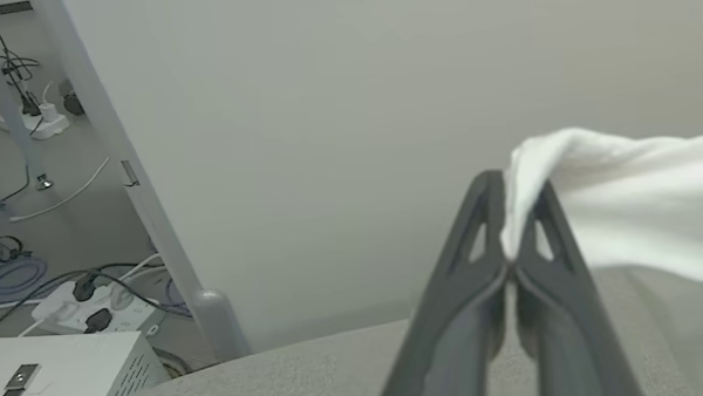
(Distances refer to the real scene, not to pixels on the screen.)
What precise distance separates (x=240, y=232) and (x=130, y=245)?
0.708m

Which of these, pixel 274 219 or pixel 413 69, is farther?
pixel 274 219

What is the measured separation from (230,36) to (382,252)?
13.21 inches

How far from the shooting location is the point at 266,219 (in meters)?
0.738

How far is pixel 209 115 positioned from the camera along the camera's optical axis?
0.646 m

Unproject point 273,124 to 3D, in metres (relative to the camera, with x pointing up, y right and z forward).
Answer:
(0.081, -0.082, 0.652)

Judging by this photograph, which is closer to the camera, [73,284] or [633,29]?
[633,29]

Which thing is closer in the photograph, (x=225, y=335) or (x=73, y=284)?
(x=225, y=335)

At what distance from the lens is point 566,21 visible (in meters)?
0.569

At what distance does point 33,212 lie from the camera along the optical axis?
154.8 centimetres

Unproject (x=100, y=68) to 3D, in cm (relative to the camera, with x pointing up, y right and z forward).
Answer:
(12.8, -24.0, 61.2)

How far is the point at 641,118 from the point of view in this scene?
64.4 centimetres

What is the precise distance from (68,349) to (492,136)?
66.7cm

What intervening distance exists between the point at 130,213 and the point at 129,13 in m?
0.956

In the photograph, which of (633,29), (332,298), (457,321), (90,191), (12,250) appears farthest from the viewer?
(90,191)

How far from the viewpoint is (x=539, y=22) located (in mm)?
570

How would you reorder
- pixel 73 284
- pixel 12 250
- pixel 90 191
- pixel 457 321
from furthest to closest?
pixel 90 191 > pixel 12 250 > pixel 73 284 > pixel 457 321

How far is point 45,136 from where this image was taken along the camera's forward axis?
73.49 inches

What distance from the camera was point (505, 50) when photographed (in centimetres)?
59.2

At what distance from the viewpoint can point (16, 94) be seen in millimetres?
2046

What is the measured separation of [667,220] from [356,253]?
0.673 m

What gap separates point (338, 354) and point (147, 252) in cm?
88.8

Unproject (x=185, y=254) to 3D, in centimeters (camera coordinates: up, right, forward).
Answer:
(-6.8, -19.8, 77.5)
